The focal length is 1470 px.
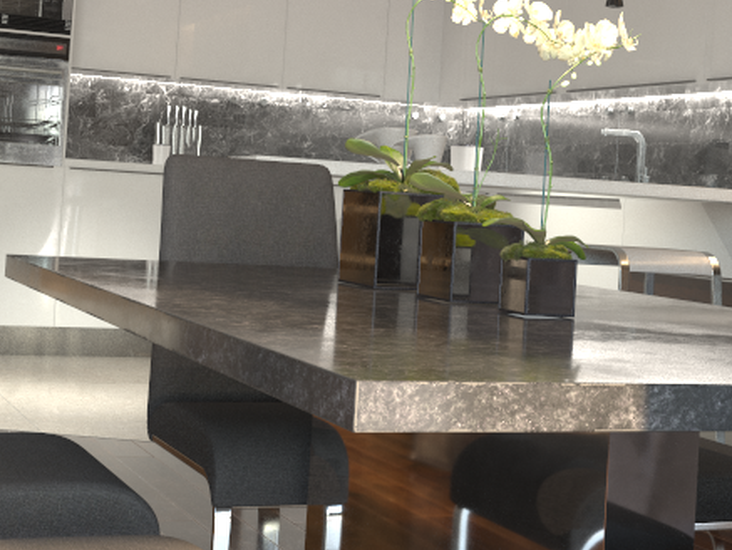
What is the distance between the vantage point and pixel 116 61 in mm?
7713

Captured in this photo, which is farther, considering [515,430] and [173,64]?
[173,64]

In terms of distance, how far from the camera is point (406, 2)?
834 centimetres

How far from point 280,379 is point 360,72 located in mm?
7082

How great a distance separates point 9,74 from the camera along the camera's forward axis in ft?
23.8

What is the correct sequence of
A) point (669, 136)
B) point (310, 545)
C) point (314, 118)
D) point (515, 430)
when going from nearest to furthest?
point (515, 430)
point (310, 545)
point (669, 136)
point (314, 118)

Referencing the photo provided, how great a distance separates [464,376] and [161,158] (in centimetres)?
679

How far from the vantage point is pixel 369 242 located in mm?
2284

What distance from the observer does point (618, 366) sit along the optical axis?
137 cm

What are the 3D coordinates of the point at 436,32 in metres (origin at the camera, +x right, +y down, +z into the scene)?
(0.41, -1.40, 8.43)

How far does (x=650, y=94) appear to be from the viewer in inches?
274

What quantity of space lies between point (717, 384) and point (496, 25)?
3.13 feet

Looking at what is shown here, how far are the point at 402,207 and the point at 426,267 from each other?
0.55 feet

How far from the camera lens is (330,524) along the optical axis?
2.38 meters

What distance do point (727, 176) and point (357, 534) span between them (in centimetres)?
460

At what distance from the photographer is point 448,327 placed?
65.5 inches

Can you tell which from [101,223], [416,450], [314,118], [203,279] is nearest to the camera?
[416,450]

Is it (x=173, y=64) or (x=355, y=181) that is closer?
(x=355, y=181)

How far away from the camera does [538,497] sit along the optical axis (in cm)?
179

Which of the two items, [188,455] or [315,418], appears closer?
[315,418]

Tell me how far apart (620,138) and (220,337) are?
19.9 feet

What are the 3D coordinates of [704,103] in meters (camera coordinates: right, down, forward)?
(1.54, -0.78, 6.68)

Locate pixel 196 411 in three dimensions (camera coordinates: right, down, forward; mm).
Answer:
(-310, 247, 2725)
